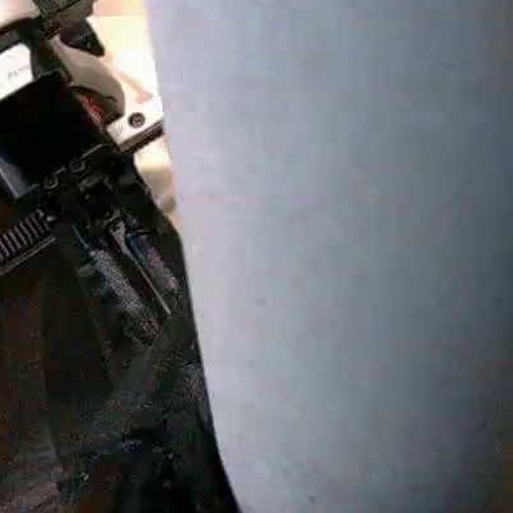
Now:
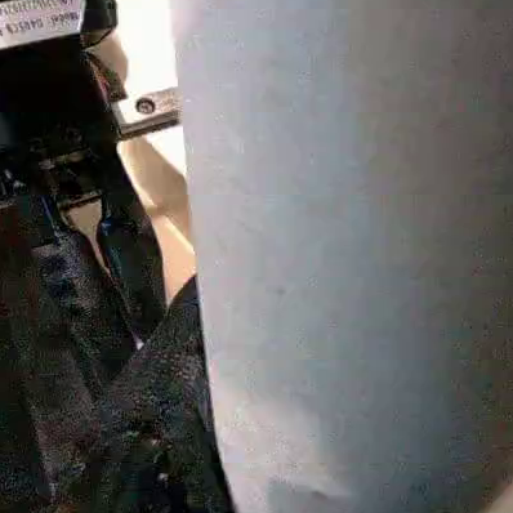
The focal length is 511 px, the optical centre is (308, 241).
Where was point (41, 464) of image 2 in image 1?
hidden
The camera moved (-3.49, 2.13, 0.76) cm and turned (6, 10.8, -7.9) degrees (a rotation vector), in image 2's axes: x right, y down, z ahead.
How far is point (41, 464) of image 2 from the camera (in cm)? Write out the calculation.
Same point in image 1: hidden, so can't triangulate
Depth by eye ≈ 17.6 cm
